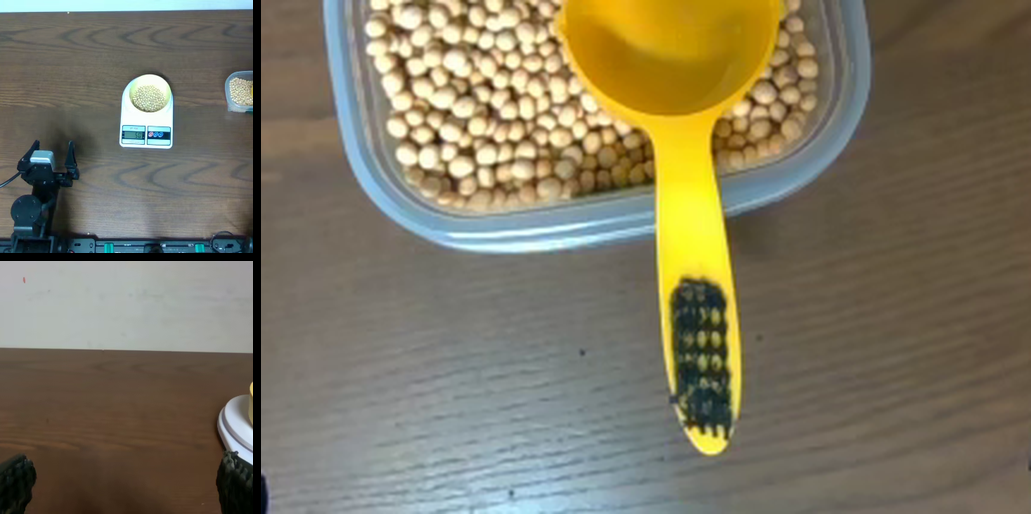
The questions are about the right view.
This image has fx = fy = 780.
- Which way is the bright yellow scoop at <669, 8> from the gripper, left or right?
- Right.
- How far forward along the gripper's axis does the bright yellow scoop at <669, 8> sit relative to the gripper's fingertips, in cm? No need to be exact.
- 18cm.
